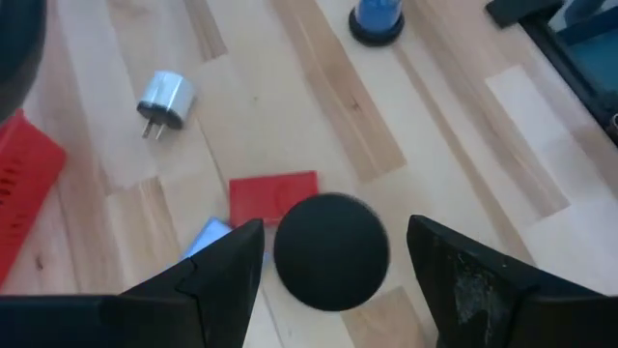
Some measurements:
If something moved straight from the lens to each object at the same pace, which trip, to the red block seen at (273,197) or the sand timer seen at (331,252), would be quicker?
The sand timer.
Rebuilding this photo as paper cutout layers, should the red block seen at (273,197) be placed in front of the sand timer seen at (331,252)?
No.
